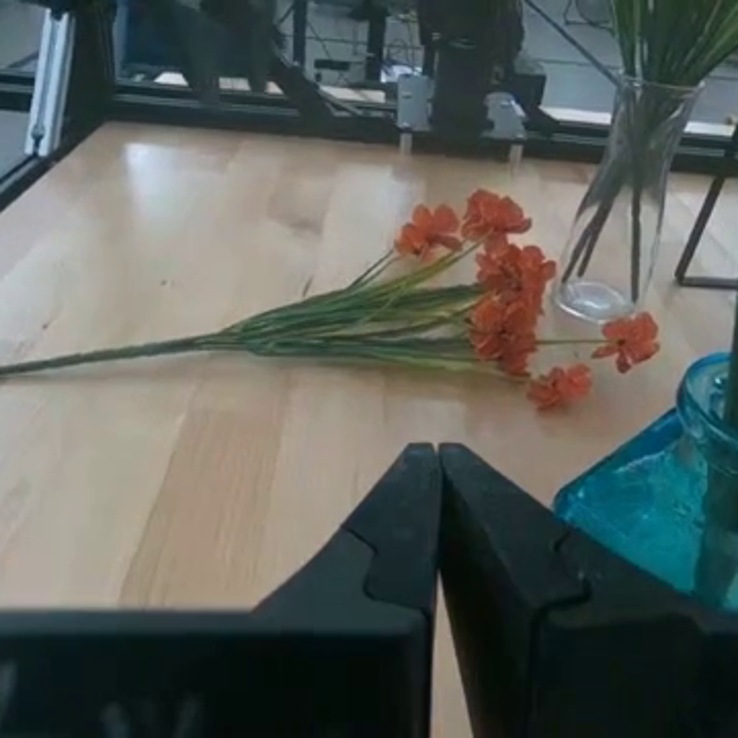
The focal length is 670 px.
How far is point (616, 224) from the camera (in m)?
0.390
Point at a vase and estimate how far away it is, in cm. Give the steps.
Pixel: (609, 257)
Opposite edges: (590, 321), (661, 85)
Span in the image = sqrt((661 - 590)^2 + (321 - 85)^2) = 246 px
Actual span: about 14.4 cm
Distance = focal length * actual span / span in the image = 670 * 14.4 / 246 = 39.2 cm
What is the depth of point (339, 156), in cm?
61.1
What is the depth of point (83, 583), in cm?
24.2
